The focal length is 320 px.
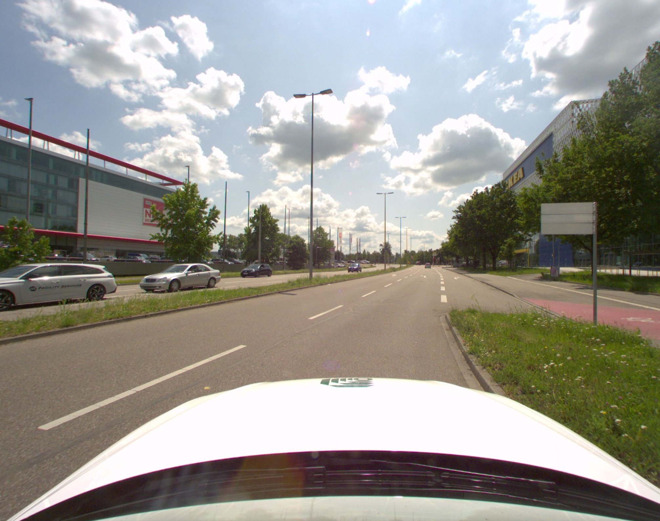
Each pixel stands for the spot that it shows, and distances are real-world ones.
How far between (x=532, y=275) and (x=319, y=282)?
26242mm

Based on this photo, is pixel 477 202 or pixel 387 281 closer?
pixel 387 281

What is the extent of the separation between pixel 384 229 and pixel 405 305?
38.0m

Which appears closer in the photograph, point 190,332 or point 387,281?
point 190,332

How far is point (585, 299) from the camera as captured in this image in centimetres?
1346

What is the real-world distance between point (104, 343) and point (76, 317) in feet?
8.44

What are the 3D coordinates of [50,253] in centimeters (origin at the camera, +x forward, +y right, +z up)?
(2300, -1947, 50)

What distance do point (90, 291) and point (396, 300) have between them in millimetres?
11698

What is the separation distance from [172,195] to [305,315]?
3249 cm

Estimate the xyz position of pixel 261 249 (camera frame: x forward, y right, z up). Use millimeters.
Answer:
(49949, -10560, 1752)

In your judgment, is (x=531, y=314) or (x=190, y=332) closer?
(x=190, y=332)

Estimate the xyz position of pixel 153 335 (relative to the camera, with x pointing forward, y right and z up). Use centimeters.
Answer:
(634, -341, -144)

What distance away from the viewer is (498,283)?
24.0 m

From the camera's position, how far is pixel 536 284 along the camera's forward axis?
2155 cm

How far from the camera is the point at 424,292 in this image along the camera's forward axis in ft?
54.1

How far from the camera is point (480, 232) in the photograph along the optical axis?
51.7m

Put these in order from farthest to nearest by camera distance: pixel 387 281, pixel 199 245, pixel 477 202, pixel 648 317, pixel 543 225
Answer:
pixel 477 202, pixel 199 245, pixel 387 281, pixel 648 317, pixel 543 225

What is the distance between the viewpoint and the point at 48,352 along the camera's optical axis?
16.8 ft

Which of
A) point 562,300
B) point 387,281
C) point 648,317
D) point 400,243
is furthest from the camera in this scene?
point 400,243

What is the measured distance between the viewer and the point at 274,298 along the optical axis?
41.6 ft

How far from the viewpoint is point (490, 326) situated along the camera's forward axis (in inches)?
267

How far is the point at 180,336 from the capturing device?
250 inches

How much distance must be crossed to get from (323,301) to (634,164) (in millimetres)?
23269
